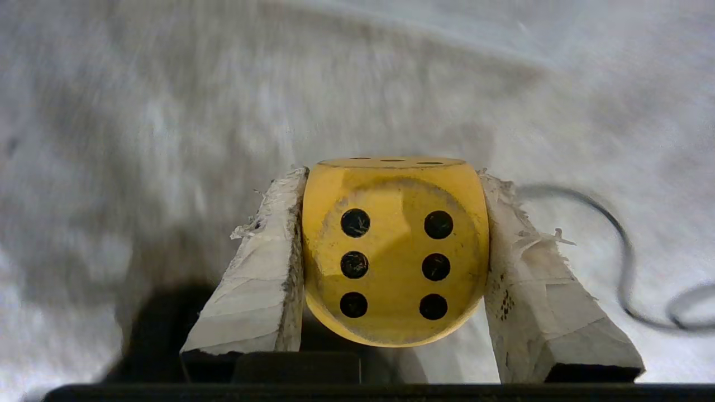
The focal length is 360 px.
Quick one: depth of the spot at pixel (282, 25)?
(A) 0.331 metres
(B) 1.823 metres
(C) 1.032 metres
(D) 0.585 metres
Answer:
(A) 0.331 metres
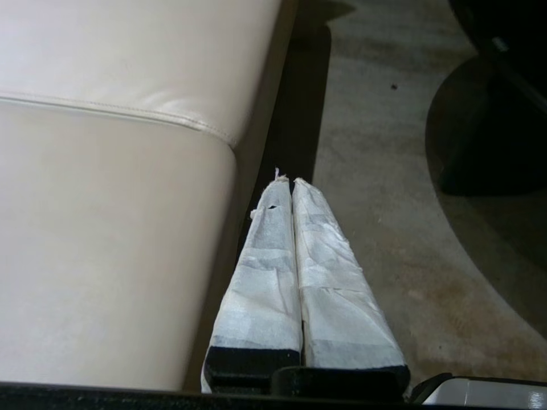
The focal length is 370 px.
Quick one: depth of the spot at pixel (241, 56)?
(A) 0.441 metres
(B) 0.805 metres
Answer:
(A) 0.441 metres
